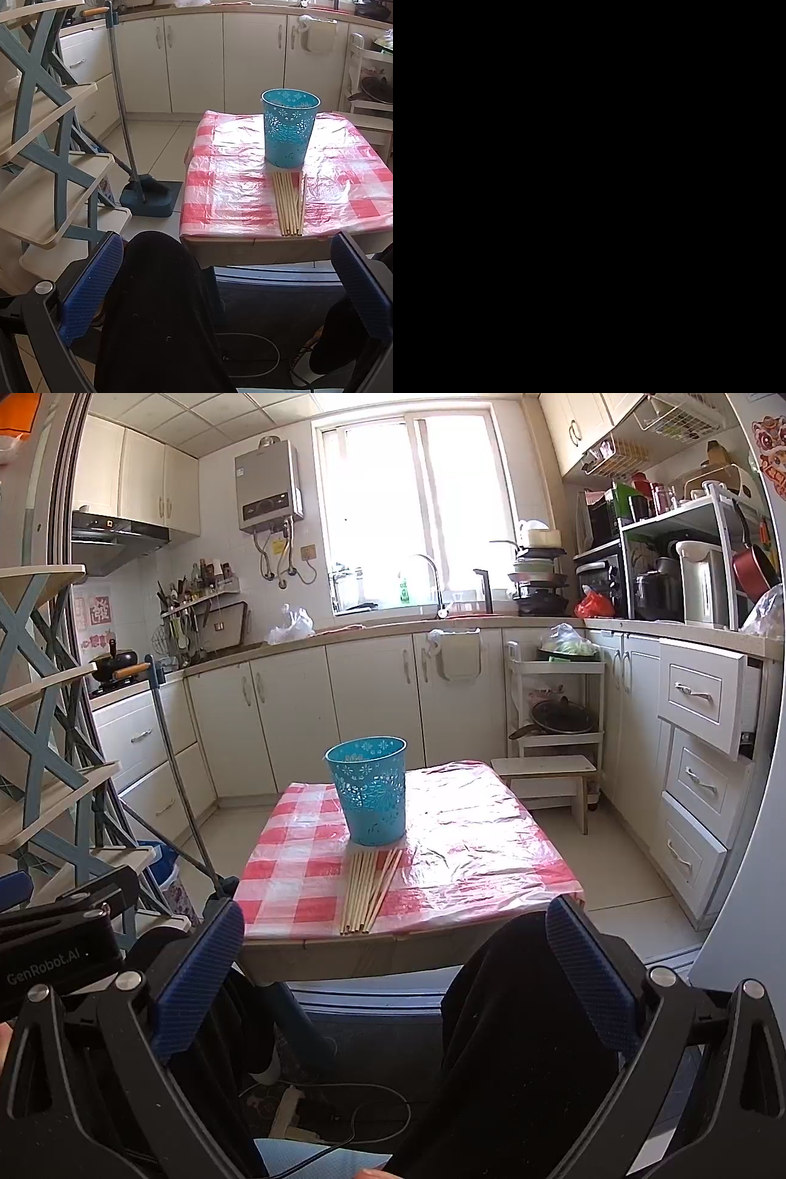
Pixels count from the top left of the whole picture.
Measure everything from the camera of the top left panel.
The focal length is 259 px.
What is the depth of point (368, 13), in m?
1.420
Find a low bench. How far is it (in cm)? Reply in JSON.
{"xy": [226, 182], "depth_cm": 56.3}
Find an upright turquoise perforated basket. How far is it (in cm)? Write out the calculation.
Location: (290, 126)
Opposite edges: (263, 128), (312, 128)
Apparent size = 312 − 263 = 49 px
True size ≈ 11.1 cm
Depth = focal length × true size / apparent size = 259 × 11.1 / 49 = 58.7 cm
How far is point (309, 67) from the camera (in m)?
1.430
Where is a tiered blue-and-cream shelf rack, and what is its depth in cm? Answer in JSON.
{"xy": [33, 78], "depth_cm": 26.4}
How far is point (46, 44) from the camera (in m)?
0.381
